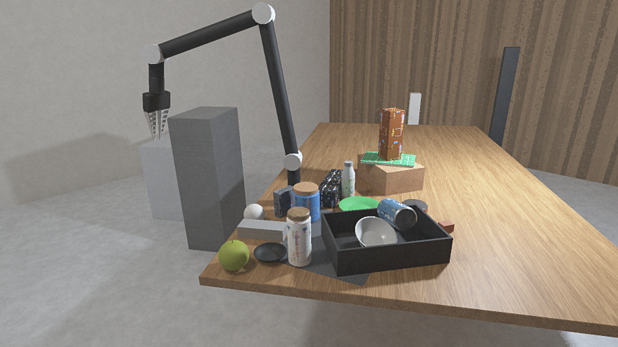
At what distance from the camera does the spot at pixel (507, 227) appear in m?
1.04

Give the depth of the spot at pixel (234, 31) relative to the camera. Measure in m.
1.02

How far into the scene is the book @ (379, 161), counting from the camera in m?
1.33

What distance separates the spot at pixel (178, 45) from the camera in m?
1.03

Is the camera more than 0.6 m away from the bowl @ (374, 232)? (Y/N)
Y

